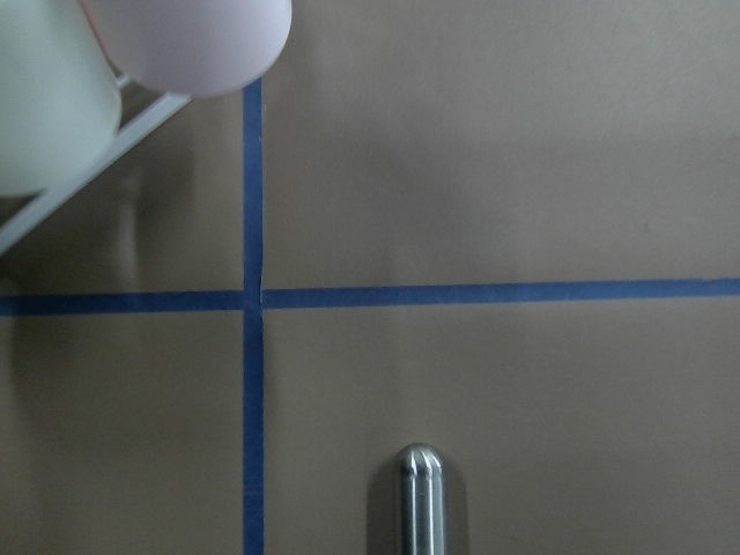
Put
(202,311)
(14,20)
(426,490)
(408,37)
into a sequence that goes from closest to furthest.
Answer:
(14,20), (426,490), (202,311), (408,37)

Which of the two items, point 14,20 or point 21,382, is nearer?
point 14,20

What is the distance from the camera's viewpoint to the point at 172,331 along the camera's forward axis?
0.262 m

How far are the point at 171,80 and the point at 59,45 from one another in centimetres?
4.4

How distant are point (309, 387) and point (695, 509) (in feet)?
0.655

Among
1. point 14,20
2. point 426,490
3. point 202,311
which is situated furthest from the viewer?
point 202,311

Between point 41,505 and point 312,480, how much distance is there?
0.415 feet

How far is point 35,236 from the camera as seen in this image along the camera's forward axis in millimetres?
265

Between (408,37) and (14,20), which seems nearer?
(14,20)

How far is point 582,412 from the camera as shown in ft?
0.877

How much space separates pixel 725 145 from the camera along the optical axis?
28.8cm

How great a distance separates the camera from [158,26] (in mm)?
168

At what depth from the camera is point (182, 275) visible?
266mm

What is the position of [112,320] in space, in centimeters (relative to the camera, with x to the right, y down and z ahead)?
(-12.5, 2.0, 26.2)

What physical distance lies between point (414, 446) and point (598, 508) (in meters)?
0.097

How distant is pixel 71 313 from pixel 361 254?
144mm

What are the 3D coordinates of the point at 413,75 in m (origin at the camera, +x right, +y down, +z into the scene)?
(0.023, -0.109, 0.285)

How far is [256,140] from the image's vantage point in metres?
0.277

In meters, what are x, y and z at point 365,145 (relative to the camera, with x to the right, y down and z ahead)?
(-0.002, -0.070, 0.279)

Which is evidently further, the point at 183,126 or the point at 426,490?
the point at 183,126

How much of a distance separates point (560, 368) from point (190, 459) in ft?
0.610

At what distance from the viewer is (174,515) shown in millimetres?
252

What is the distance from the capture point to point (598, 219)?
0.280 metres
